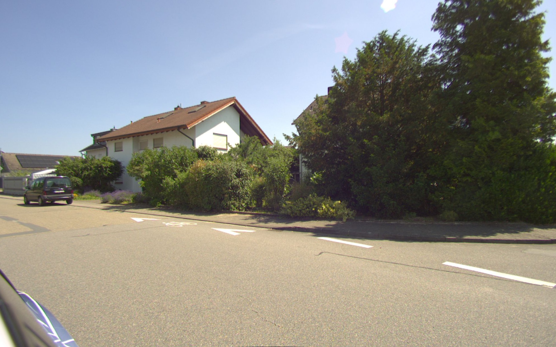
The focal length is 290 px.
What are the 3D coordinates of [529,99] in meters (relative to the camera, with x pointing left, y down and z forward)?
(-7.45, -2.06, 8.42)

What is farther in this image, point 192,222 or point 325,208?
point 192,222

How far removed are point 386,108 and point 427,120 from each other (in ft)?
5.75

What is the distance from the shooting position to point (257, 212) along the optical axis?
13209 mm

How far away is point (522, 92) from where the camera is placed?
916 centimetres

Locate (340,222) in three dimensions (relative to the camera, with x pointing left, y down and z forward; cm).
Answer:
(-220, 160, 955)

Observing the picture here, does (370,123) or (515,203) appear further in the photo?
(370,123)

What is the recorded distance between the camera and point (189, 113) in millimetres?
25209

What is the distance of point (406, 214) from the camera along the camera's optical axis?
9810 millimetres

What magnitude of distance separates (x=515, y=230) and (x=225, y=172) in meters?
10.1

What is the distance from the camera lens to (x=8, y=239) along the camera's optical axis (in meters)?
7.46

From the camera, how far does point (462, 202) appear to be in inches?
355

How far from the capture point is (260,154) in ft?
80.0

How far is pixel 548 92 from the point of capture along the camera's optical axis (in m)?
8.73

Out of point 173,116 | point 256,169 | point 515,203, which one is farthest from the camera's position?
point 173,116

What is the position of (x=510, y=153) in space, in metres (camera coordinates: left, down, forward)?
(-6.90, -0.54, 8.43)

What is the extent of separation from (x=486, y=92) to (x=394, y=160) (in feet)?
10.9

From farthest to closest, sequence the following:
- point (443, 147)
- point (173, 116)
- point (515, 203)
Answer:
point (173, 116)
point (443, 147)
point (515, 203)

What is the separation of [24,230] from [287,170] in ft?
33.3

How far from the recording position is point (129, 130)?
27558 mm

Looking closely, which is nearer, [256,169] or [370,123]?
[370,123]

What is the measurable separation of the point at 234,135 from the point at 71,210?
46.1 ft

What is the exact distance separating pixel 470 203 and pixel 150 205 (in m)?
14.5
